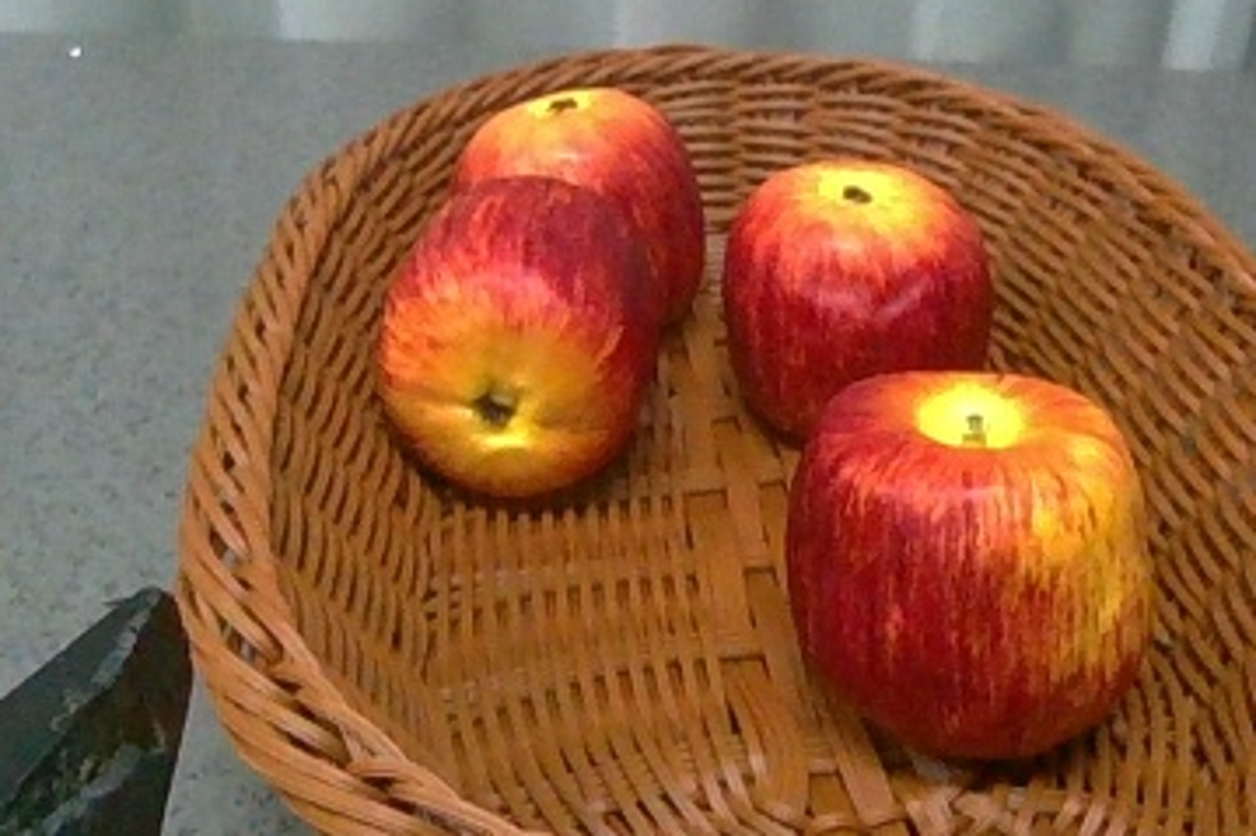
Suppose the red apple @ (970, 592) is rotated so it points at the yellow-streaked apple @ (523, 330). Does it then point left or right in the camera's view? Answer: left
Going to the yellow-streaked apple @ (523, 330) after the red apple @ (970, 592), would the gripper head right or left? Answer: left
